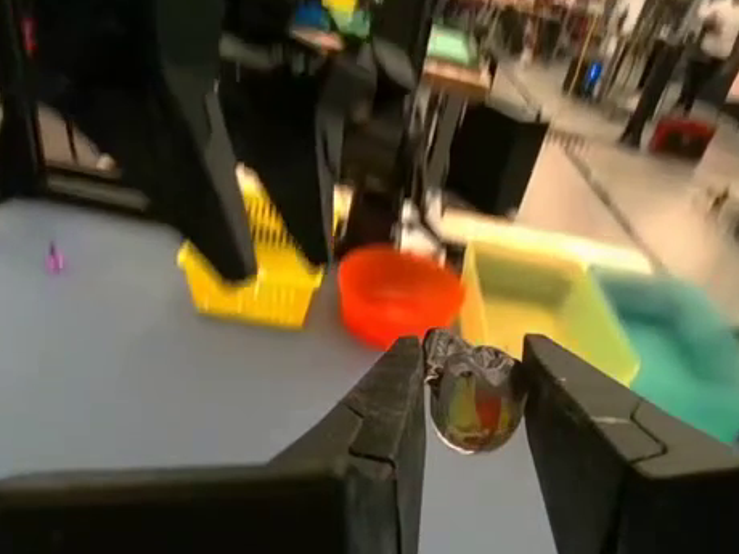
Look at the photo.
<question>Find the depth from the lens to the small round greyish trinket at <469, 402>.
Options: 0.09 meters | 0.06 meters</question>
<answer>0.09 meters</answer>
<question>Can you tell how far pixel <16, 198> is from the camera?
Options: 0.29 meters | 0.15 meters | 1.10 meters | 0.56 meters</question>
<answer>0.56 meters</answer>
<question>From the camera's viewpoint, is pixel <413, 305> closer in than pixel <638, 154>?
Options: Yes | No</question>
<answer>Yes</answer>
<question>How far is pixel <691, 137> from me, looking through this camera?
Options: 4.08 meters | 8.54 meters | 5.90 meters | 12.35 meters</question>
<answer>4.08 meters</answer>
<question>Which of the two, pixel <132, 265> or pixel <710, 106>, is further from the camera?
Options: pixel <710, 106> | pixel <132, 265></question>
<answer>pixel <710, 106></answer>
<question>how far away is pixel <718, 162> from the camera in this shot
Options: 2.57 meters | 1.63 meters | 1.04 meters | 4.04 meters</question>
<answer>4.04 meters</answer>
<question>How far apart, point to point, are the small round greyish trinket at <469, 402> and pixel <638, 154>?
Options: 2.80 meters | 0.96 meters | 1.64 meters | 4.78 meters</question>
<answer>4.78 meters</answer>
